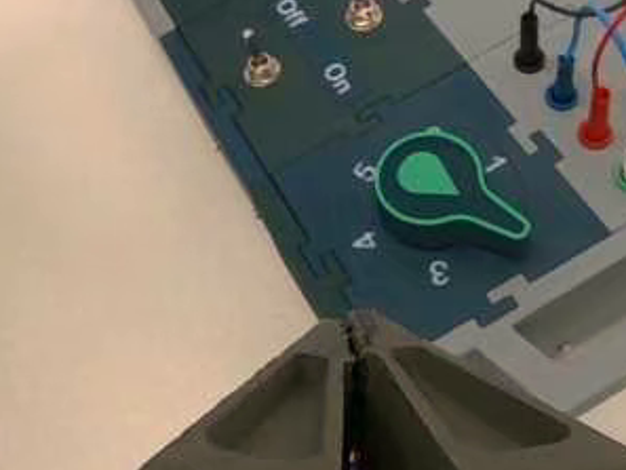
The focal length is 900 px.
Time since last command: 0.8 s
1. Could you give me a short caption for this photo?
A gripper hovers near a panel with a green-outlined dial, toggle switches and colored plugs.
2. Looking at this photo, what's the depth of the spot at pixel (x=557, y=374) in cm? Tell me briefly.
Maybe 32.2cm.
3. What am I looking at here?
It's a close view of a dark blue and grey panel on a pale surface, with a numbered rotary knob, metal switches and plugged-in wires, and the gripper's grey fingers at the bottom.
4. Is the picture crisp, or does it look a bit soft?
It looks a bit soft, with slightly blurred fine detail.
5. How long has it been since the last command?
It has been 0.8 s since the last command.
